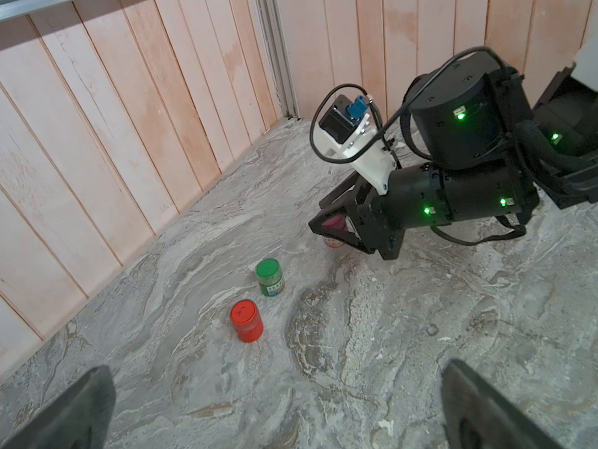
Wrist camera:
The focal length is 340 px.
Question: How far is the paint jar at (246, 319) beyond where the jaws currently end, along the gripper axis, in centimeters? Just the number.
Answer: 21.2

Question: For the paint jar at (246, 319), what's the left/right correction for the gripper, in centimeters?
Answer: 3.4 to the left

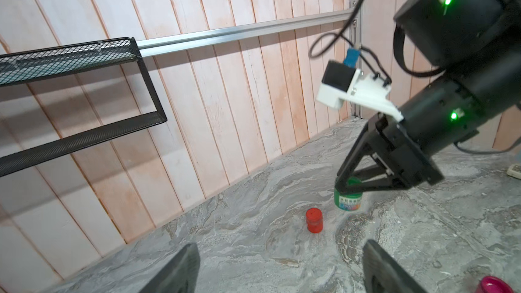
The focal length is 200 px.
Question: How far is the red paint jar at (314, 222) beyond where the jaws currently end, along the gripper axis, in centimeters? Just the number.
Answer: 21.6

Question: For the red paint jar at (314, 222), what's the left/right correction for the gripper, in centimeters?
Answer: 6.6 to the right

